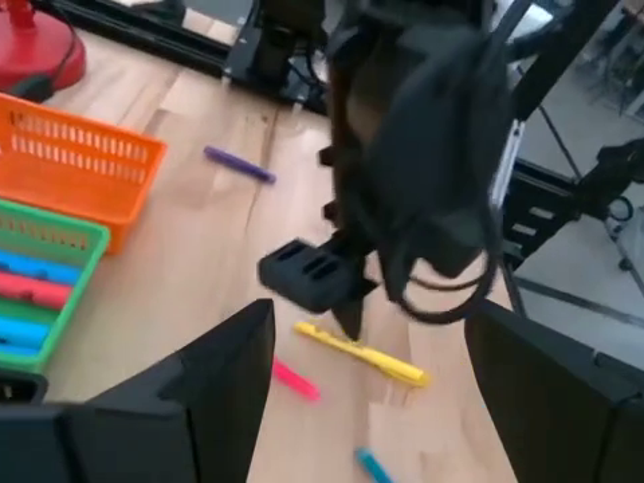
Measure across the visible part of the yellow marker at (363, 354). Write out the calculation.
Physical span ~ 13.3 cm
Endpoints: (296, 324), (426, 382)
Span in the image = sqrt((426 - 296)**2 + (382 - 324)**2) = 142 px
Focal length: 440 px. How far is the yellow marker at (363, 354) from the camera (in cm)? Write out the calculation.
Distance = focal length * physical span / span in the image = 440 * 13.3 / 142 = 41.2 cm
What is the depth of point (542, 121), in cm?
345.7
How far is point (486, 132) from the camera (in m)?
0.192
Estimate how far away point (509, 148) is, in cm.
65.2
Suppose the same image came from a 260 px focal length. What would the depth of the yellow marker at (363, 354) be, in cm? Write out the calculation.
Distance = focal length * physical span / span in the image = 260 * 13.3 / 142 = 24.4 cm
